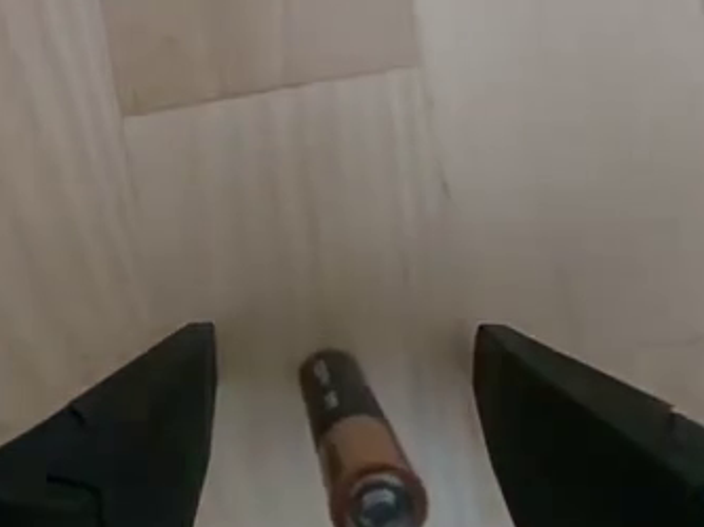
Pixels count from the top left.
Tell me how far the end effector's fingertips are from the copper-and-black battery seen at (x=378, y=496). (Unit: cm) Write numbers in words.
Four centimetres.
